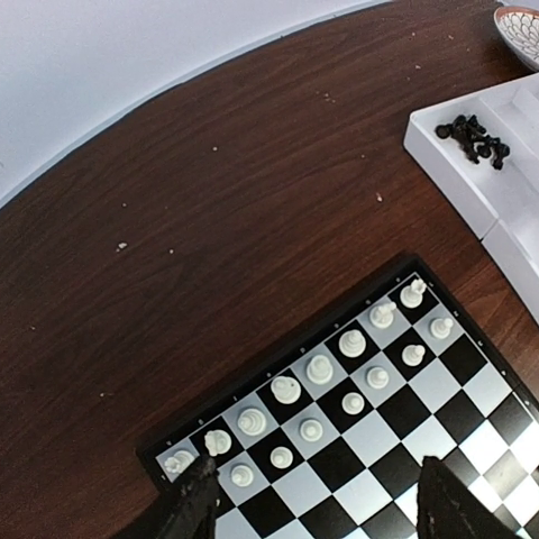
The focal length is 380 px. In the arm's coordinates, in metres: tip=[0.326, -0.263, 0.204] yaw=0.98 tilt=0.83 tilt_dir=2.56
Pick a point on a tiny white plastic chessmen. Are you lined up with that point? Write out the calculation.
Tiny white plastic chessmen: pixel (380, 313)
Going straight down, the gripper lands at: (320, 451)
Offset right in the picture ≈ 0.042 m
Offset up in the picture ≈ 0.098 m
Picture right, in the arm's axes = (cos(yaw), sin(yaw)) = (cos(0.98), sin(0.98)) = (0.557, 0.830)
Picture up, in the arm's axes = (-sin(yaw), cos(yaw)) = (-0.830, 0.557)
Move = offset right × picture right + offset up × picture up = 0.042 × (0.557, 0.830) + 0.098 × (-0.830, 0.557) = (-0.058, 0.089) m
New position = tip + move = (0.326, -0.263) + (-0.058, 0.089) = (0.268, -0.174) m
Length of the move = √((-0.058)² + 0.089²) = 0.106 m
Lined up (within 0.02 m)? 0.106 ≥ 0.02, so no
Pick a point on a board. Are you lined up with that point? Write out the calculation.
Board: pixel (459, 409)
Going straight down, the gripper lands at: (320, 451)
Offset right in the picture ≈ 0.106 m
Offset up in the picture ≈ 0.027 m
Picture right, in the arm's axes = (cos(yaw), sin(yaw)) = (cos(0.98), sin(0.98)) = (0.557, 0.830)
Picture up, in the arm's axes = (-sin(yaw), cos(yaw)) = (-0.830, 0.557)
Move = offset right × picture right + offset up × picture up = 0.106 × (0.557, 0.830) + 0.027 × (-0.830, 0.557) = (0.037, 0.103) m
New position = tip + move = (0.326, -0.263) + (0.037, 0.103) = (0.363, -0.160) m
Length of the move = √(0.037² + 0.103²) = 0.109 m
Lined up (within 0.02 m)? 0.109 ≥ 0.02, so no
